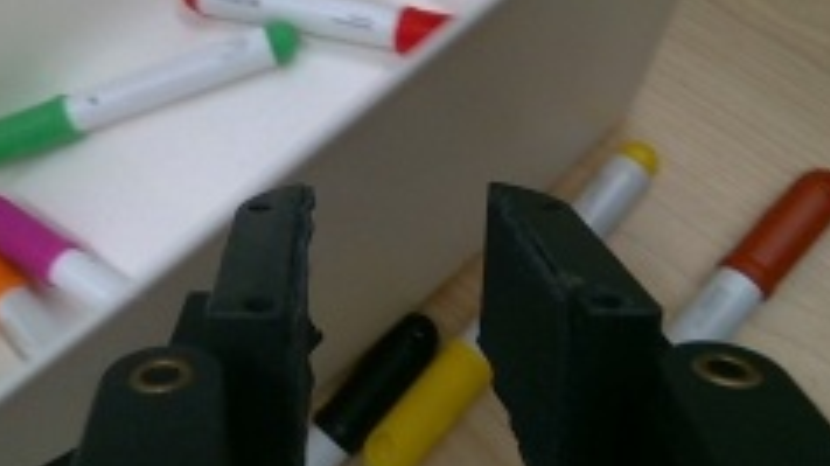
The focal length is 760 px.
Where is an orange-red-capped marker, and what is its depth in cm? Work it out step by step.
Position in the image: (803, 211)
Edge pixels: (739, 242), (781, 279)
Apparent size = √((781 − 739)² + (279 − 242)²) = 56 px
Actual size ≈ 1.6 cm
Distance = focal length × actual size ÷ apparent size = 760 × 1.6 ÷ 56 = 21.7 cm
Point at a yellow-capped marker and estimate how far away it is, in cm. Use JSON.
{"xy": [453, 380], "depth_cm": 22.5}
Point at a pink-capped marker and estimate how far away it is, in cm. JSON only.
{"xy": [26, 240], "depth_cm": 25.6}
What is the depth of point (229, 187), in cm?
27.2
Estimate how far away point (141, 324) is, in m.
0.096
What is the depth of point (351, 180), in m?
0.131
